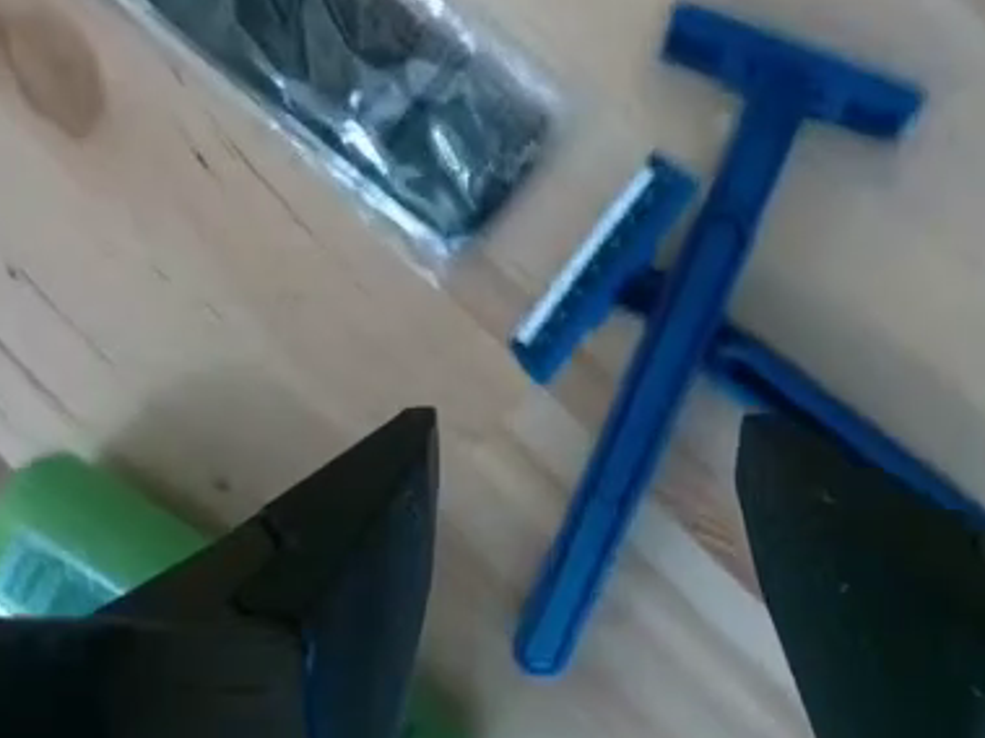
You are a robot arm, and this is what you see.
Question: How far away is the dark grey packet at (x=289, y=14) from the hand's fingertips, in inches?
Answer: 3.6 in

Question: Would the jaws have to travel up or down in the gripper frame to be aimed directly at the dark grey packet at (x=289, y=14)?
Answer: up

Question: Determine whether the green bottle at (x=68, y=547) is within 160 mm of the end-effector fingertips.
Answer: yep

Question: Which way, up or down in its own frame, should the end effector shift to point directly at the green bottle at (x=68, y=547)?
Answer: down

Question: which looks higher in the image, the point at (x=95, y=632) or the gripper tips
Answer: the gripper tips

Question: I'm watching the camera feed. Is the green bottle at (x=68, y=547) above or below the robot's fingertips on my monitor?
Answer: below

